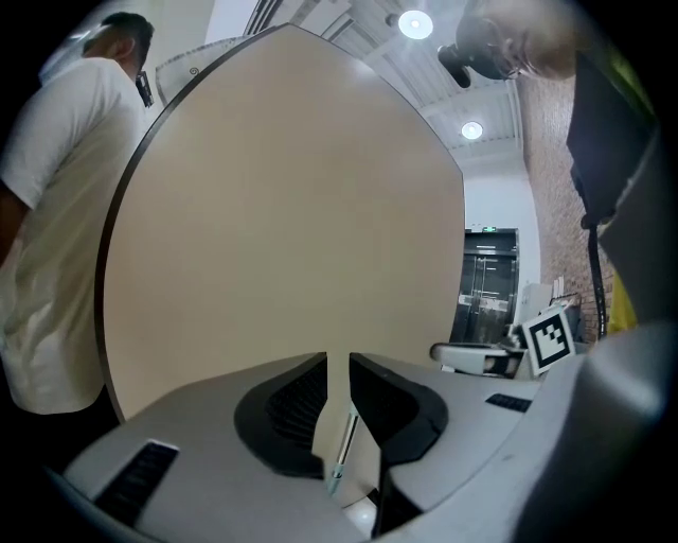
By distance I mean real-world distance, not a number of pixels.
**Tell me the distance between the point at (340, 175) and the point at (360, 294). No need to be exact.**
8 in

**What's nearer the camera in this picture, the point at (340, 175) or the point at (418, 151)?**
The point at (340, 175)

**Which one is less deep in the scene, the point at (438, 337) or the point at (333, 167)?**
The point at (333, 167)

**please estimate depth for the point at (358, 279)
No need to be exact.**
11 in

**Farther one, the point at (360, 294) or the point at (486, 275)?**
The point at (486, 275)

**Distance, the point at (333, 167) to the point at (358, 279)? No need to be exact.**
8 in

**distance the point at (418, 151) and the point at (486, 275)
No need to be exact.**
129 in

